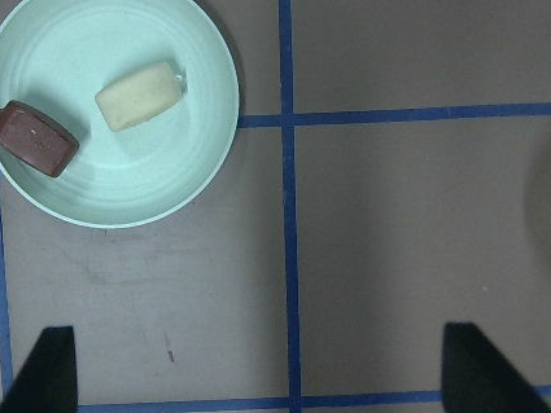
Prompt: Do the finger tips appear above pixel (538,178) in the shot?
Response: No

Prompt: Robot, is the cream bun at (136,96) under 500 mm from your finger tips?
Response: Yes

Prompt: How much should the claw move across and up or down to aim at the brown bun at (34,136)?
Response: Left: 142 mm / up: 18 mm

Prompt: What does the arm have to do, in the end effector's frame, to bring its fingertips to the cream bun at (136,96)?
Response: Left: 66 mm / up: 47 mm / forward: 293 mm

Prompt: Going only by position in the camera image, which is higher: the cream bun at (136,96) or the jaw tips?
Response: The cream bun at (136,96)

